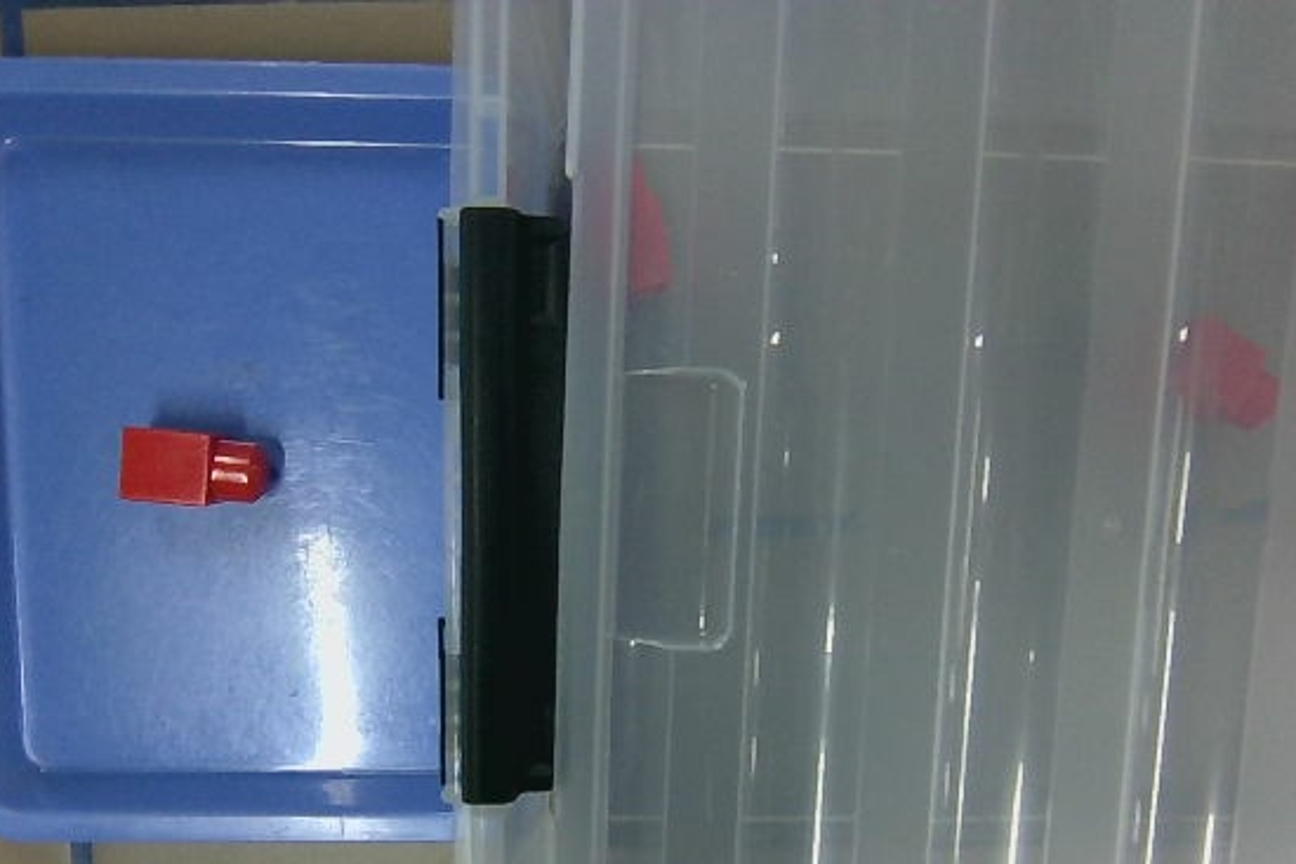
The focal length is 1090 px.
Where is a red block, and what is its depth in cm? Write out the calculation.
Position in the image: (180, 469)
Edges: (191, 506), (198, 433)
Apparent size = sqrt((198 - 191)^2 + (506 - 433)^2) = 73 px
Real size: about 3.1 cm
Distance = focal length * real size / apparent size = 1090 * 3.1 / 73 = 46.3 cm
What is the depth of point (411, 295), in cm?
48.0
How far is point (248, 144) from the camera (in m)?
0.469
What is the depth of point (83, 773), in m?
0.502
